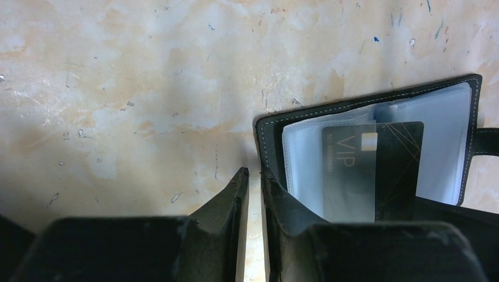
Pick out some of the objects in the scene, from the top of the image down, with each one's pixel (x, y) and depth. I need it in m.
1. black card holder: [269, 130], 0.146 m
2. black VIP card: [370, 171], 0.147 m

